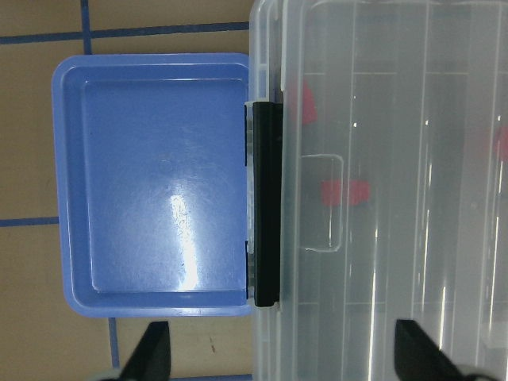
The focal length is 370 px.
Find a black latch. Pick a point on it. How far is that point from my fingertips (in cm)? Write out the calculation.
Where the fingertips would meet: at (284, 324), depth ≈ 16.0 cm
Black latch: at (267, 202), depth ≈ 31.8 cm
Ahead = object depth − fingertip depth = 31.8 − 16.0 = 15.8 cm
Right of the fingertips ≈ -0.3 cm
Down from the fingertips ≈ -4.8 cm
Straight-line distance = √(ahead² + right² + down²) = √(15.8² + (-0.3)² + (-4.8)²) = 16.5 cm
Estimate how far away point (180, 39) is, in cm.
47.6
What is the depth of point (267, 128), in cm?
31.2
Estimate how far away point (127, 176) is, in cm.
48.8
